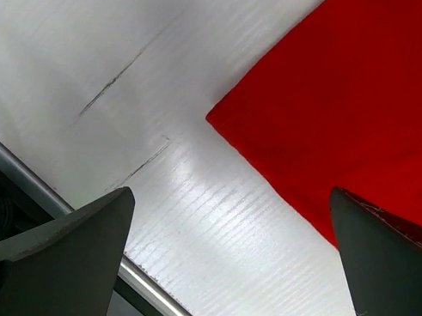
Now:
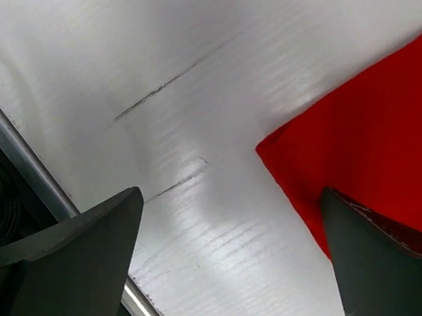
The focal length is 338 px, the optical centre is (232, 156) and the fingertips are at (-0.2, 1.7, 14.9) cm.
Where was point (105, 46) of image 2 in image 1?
[59, 49]
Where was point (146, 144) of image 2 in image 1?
[112, 132]
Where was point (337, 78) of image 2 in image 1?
[265, 43]
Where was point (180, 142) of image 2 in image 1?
[142, 124]
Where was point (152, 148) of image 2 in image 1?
[118, 135]
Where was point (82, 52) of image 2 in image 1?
[40, 58]
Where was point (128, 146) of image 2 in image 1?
[97, 136]
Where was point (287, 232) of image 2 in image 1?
[252, 189]
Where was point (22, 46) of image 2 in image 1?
out of view
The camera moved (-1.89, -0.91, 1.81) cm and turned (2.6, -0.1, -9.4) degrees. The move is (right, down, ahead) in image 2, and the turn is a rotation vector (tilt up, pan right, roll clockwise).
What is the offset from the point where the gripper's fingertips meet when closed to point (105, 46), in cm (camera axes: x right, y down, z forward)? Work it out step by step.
Match in image 1: (59, 49)
Lens distortion: small
Without the rotation = (59, 49) rotated by (-2.6, 0.1, 9.4) degrees = (81, 39)
Disparity in x = 81 - 105 = -24 px
Pixels from centre = 81 - 232 = -151 px
Depth = (focal length * move right - pixels from centre * move ahead) / disparity = (338 * (-1.89) - (-151) * 1.81) / (-24) = (-638.82 - (-273.31)) / (-24) = -365.51 / (-24) = 15.2 cm
Right of the camera = (x - centre x) * depth / focal length = (105 - 232) * 15.2 / 338 = -5.7 cm
Down from the camera = (y - centre y) * depth / focal length = (46 - 156) * 15.2 / 338 = -4.9 cm
From the fingertips = (right, down, depth) - fingertips = (-5.7, -4.9, 15.2) - (-0.2, 1.7, 14.9) = (-5.5, -6.6, 0.3) cm
Would the fingertips close on that exact spot? no
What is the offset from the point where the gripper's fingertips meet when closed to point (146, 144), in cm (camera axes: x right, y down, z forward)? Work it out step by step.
Match in image 1: (112, 132)
Lens distortion: small
Without the rotation = (112, 132) rotated by (-2.6, 0.1, 9.4) degrees = (117, 128)
Disparity in x = 117 - 146 = -29 px
Pixels from centre = 117 - 232 = -115 px
Depth = (focal length * move right - pixels from centre * move ahead) / disparity = (338 * (-1.89) - (-115) * 1.81) / (-29) = (-638.82 - (-208.15)) / (-29) = -430.67 / (-29) = 14.9 cm
Right of the camera = (x - centre x) * depth / focal length = (146 - 232) * 14.9 / 338 = -3.8 cm
Down from the camera = (y - centre y) * depth / focal length = (144 - 156) * 14.9 / 338 = -0.5 cm
From the fingertips = (right, down, depth) - fingertips = (-3.8, -0.5, 14.9) - (-0.2, 1.7, 14.9) = (-3.6, -2.2, 0.0) cm
Would the fingertips close on that exact spot? no
